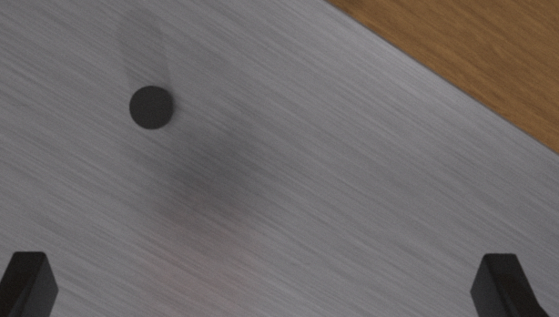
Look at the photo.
[INFO] the cylinder seen at [152, 107] camera range: 0.298 metres
[INFO] the surface at [450, 0] z-depth: 1.307 metres
[INFO] the surface at [548, 158] range from camera: 0.356 metres
